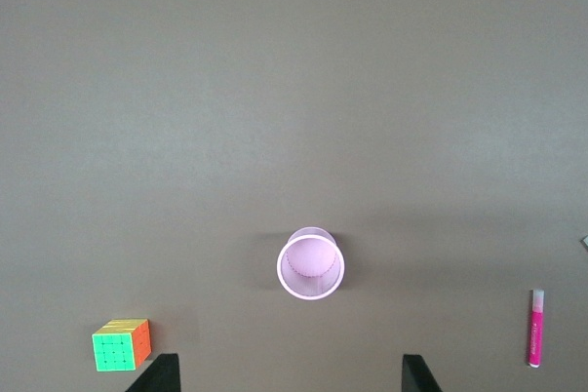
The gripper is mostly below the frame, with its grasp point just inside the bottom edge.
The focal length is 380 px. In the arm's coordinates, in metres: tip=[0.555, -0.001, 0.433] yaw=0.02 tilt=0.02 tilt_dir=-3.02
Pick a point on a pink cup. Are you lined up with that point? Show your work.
Pink cup: pixel (310, 263)
Where the gripper would land: (313, 250)
Gap right in the picture ~ -0.005 m
Gap up in the picture ~ -0.021 m
Picture right, in the arm's axes = (cos(yaw), sin(yaw)) = (cos(0.02), sin(0.02)) = (1.000, 0.020)
Picture up, in the arm's axes = (-sin(yaw), cos(yaw)) = (-0.020, 1.000)
Move = gap right * picture right + gap up * picture up = -0.005 * (1.000, 0.020) + (-0.021) * (-0.020, 1.000) = (-0.005, -0.021) m
Target = tip + move = (0.555, -0.001) + (-0.005, -0.021) = (0.550, -0.022) m
Length of the move = sqrt((-0.005)**2 + (-0.021)**2) = 0.022 m
Lined up (within 0.02 m)? 0.022 >= 0.02, so no
